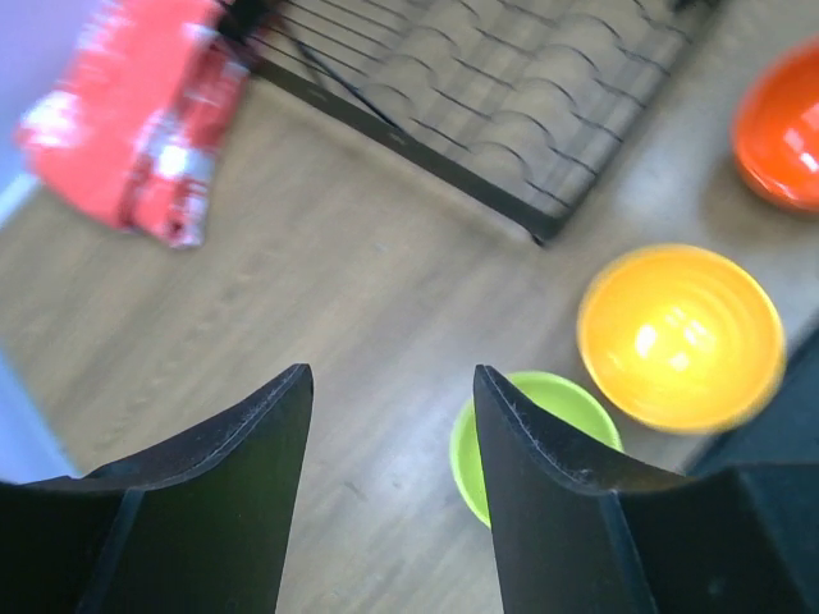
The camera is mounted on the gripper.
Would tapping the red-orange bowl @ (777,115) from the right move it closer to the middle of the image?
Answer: yes
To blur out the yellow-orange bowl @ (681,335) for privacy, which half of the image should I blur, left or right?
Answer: right
